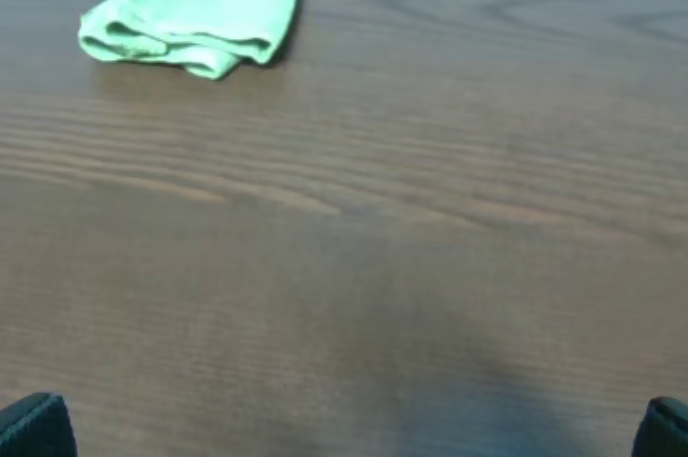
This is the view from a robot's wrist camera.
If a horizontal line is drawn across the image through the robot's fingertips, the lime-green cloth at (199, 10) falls above it.
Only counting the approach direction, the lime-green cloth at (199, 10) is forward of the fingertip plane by 37.1 centimeters.
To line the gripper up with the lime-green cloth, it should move 10.3 centimeters left and 1.1 centimeters up.
